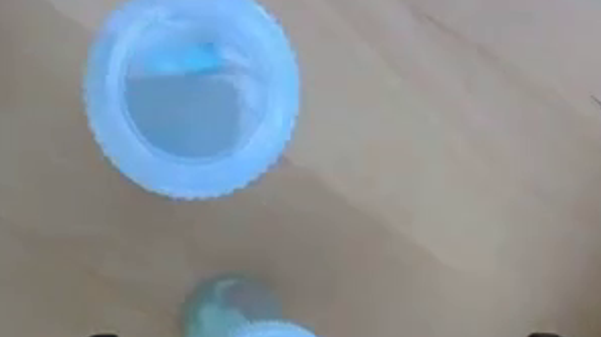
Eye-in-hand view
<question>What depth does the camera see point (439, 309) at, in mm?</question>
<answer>About 169 millimetres.</answer>
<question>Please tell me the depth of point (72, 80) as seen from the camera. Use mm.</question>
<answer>About 150 millimetres.</answer>
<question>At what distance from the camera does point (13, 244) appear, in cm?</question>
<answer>About 14.7 centimetres.</answer>
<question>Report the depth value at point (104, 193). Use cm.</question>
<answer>About 15.2 centimetres.</answer>
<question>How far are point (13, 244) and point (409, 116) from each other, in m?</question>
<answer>About 0.100 metres.</answer>
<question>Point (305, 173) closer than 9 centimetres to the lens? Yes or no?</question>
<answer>No.</answer>
